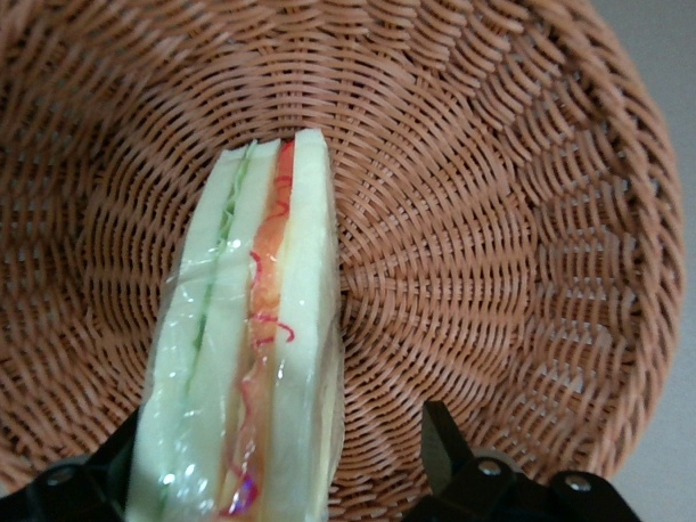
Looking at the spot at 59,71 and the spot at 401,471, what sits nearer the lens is the spot at 59,71.
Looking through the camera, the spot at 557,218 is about 19 centimetres away.
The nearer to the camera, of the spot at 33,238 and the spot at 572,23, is the spot at 572,23.
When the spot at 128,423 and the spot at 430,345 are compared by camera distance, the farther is the spot at 430,345.
